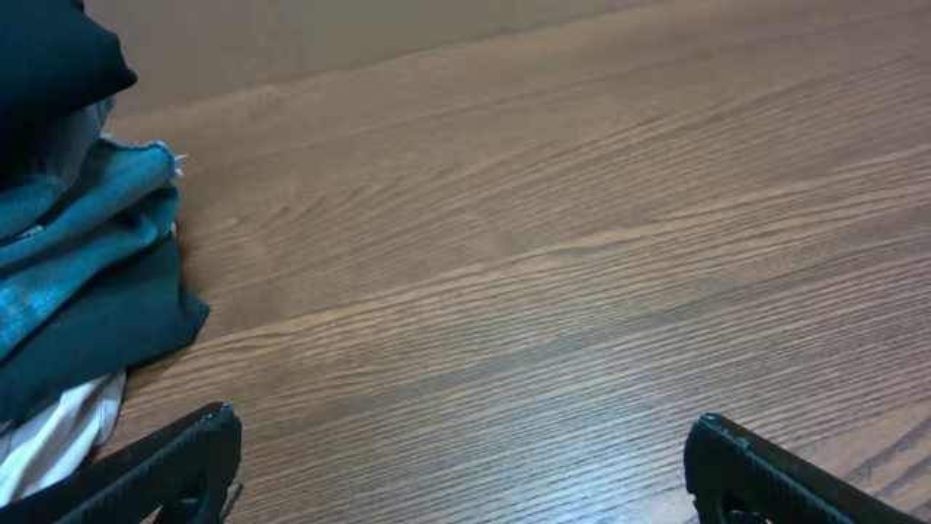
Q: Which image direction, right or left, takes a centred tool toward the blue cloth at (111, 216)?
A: Left
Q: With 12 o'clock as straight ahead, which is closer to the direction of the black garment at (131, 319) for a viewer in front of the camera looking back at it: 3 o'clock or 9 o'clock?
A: 3 o'clock
